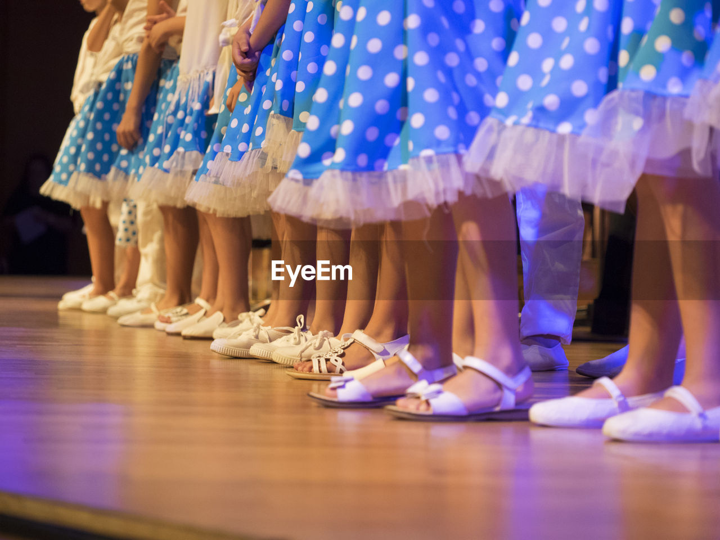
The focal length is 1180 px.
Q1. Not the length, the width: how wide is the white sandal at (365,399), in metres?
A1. Close to 0.071 metres.

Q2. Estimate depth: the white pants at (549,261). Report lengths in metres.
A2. Close to 2.146 metres.

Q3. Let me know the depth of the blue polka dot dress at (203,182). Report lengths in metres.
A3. The depth is 2.276 metres.

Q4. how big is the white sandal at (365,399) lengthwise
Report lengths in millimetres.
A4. Approximately 194 millimetres.

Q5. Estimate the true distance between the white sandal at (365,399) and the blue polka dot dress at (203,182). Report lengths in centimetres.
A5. That's roughly 81.6 centimetres.

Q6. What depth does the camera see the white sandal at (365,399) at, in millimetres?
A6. Depth: 1604 millimetres.

